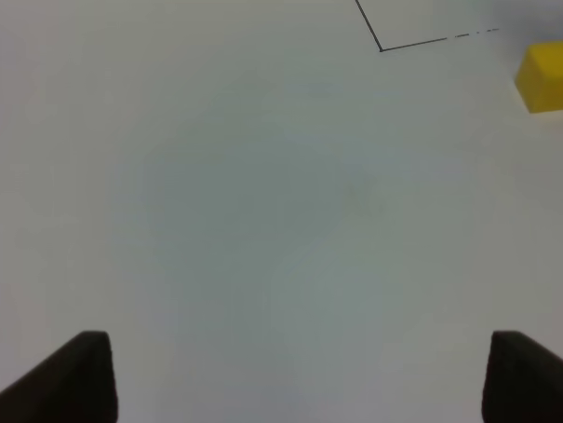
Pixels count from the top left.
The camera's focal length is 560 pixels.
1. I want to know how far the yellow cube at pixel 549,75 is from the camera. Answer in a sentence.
The camera is separated from the yellow cube at pixel 549,75 by 46.4 cm.
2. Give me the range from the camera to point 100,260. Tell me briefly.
Point 100,260 lies at roughly 39.8 cm from the camera.
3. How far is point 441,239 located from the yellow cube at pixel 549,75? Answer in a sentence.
distance from point 441,239 to the yellow cube at pixel 549,75 is roughly 17.8 cm
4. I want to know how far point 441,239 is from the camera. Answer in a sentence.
The distance between the camera and point 441,239 comes out to 40.4 cm.
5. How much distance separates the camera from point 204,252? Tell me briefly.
Point 204,252 appears at a camera distance of 40.0 cm.
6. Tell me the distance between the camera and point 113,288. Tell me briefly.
The distance from the camera to point 113,288 is 38.3 cm.
